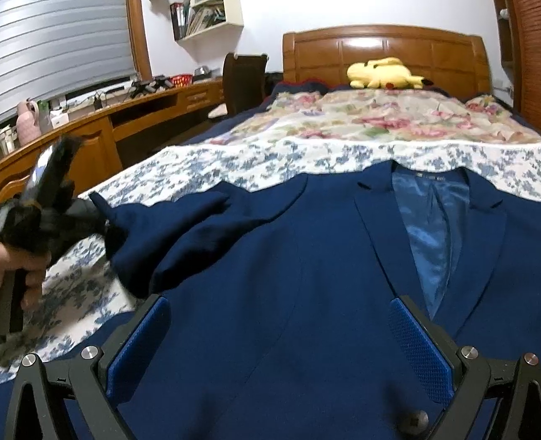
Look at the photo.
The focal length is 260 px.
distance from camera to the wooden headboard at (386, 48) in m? approximately 1.261 meters
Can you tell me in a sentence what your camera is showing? A dark blue garment is spread out on a bed with a patterned sheet, in a bedroom with a wooden headboard and a desk to the left.
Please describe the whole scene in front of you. I'm looking across a bed covered in a white sheet with a small dark pattern, where a navy garment lies with one sleeve stretched out to the left. Behind it are a floral cover, a yellow plush toy and a wooden headboard, while a wooden desk with items on it stands by a window with blinds. Black and blue gripper fingers show at the bottom, and another dark device is at the left edge with part of a hand beside it.
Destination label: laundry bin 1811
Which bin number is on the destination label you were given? Bin 1811
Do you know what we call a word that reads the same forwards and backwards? It is called a palindrome.
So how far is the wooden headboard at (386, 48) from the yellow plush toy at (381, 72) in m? approximately 0.278 meters
